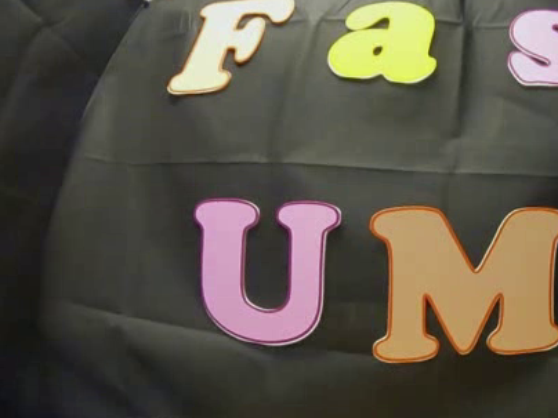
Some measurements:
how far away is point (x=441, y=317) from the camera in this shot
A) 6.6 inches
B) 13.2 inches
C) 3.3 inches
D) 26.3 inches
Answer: D) 26.3 inches
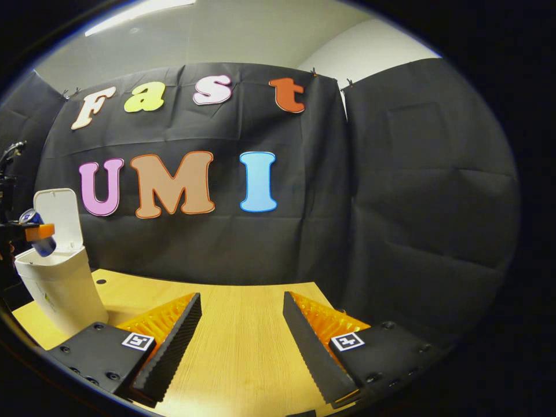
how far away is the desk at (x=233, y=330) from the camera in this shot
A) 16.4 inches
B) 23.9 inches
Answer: A) 16.4 inches
